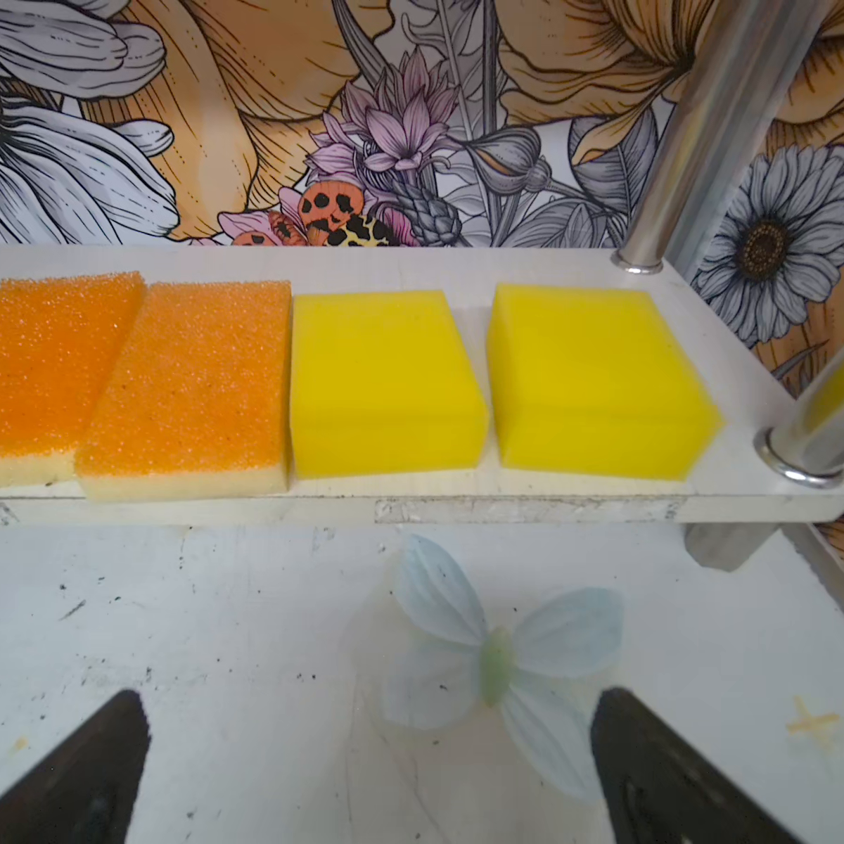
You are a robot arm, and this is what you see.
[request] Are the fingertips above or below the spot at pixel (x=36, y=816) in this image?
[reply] above
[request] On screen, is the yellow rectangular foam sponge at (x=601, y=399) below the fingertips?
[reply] no
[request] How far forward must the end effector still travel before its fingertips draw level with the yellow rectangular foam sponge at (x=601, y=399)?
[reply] ~9.9 centimeters
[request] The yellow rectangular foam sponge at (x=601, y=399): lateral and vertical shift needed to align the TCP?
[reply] 8.3 centimeters right; 2.3 centimeters up
